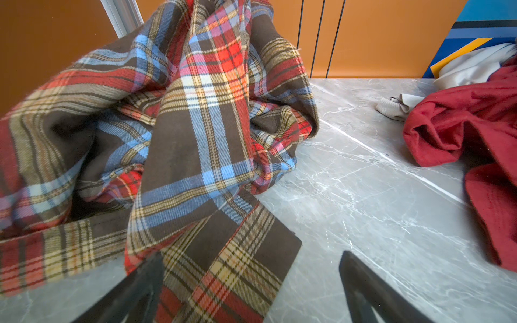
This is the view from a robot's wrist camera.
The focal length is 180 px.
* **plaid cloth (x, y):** x=196, y=126
